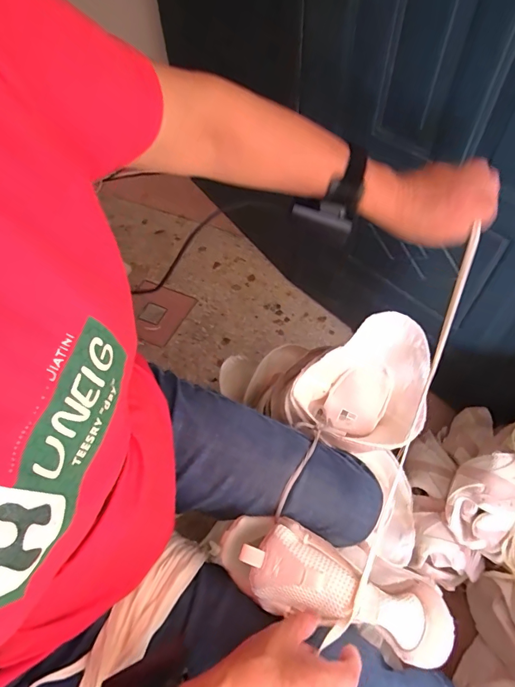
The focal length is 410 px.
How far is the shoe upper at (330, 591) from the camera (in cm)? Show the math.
Edges: (220, 539), (454, 641)
Physical size: about 25.2 cm
Size in the image = sqrt((454 - 220)^2 + (641 - 539)^2) = 255 px
Depth = focal length * physical size / size in the image = 410 * 25.2 / 255 = 40.5 cm
